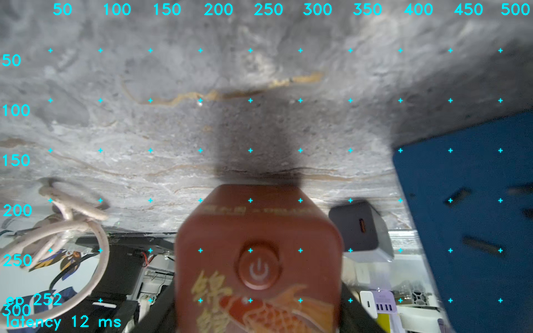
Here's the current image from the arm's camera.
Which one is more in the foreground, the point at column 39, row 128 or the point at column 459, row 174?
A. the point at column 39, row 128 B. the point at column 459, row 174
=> B
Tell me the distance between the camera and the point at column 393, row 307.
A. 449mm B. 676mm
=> A
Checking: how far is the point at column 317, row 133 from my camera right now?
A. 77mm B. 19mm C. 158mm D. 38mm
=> A
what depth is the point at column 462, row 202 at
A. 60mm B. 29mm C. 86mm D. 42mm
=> A
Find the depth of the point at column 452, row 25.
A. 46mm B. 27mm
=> A
